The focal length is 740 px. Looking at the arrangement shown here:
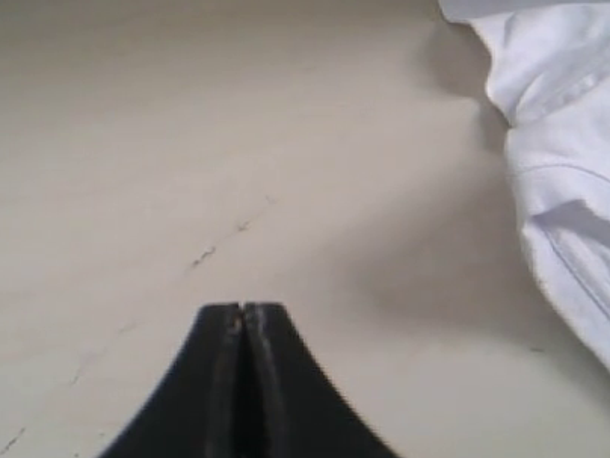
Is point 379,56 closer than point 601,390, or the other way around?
point 601,390

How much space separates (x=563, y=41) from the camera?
1.370 feet

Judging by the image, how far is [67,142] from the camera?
43.1 cm

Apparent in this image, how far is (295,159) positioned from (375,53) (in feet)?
0.33

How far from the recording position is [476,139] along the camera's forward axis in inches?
14.79

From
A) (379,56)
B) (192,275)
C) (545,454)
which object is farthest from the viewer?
(379,56)

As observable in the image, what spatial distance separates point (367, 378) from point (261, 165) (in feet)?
0.45

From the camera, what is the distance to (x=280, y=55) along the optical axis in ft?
1.50

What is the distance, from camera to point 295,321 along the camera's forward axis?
318 mm

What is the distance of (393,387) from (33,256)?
0.19m

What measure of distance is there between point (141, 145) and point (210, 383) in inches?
13.48

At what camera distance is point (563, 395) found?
0.28 metres

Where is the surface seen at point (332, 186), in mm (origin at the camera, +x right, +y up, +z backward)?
(14, 21, -369)

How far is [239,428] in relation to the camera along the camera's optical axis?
0.10m

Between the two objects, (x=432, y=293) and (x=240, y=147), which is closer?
(x=432, y=293)

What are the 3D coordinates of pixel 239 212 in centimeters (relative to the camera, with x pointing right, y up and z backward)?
(-3.2, 0.8, -36.7)

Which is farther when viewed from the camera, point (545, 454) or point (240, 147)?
point (240, 147)

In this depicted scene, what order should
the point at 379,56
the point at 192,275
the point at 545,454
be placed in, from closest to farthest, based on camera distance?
the point at 545,454, the point at 192,275, the point at 379,56

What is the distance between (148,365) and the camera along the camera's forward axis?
313mm

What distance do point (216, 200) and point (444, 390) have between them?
0.15 m

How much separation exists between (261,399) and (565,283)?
0.751ft

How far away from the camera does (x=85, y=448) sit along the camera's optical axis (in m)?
0.29

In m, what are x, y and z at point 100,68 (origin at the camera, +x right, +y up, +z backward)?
(-0.137, 0.107, -0.483)
